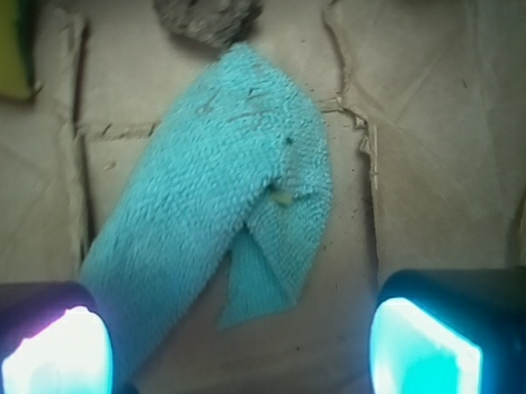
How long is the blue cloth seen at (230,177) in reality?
10.0 cm

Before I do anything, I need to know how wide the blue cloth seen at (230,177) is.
6.7 cm

